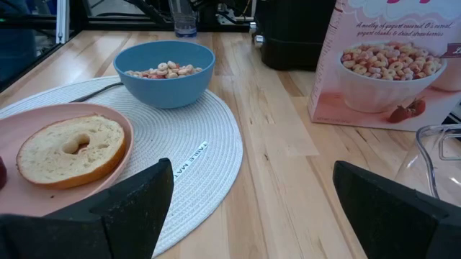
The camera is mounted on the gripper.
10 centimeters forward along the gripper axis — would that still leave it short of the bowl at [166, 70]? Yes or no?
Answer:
Yes.
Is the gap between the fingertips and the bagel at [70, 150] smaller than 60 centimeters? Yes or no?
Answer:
Yes.
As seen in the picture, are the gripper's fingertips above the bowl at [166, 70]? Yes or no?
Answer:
No.
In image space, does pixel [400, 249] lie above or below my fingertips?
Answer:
Below.
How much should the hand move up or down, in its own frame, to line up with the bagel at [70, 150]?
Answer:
Down by 6.1 centimeters.
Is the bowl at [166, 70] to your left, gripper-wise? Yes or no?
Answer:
Yes.
